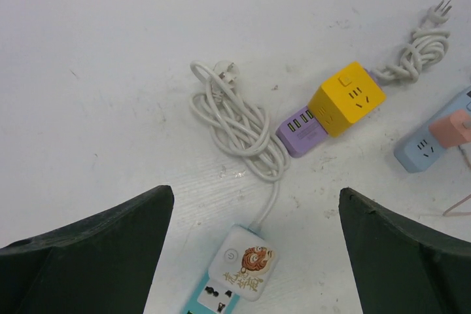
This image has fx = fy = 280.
Which side of the pink plug is its near side to the gripper, right or left, as the camera sees it?
1: left
2: right
1
After a quarter turn to the right, which edge would the light blue power strip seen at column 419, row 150 be closer to, the top or bottom?
1: bottom
2: top
1
If the robot shifts sideways to the camera's left, does it go toward or away from the pink plug?
1: away from
2: toward
1
If the image centre were the origin and the x-axis pointed right, would the light blue power strip's x value be negative or positive?
1: positive
2: negative
1
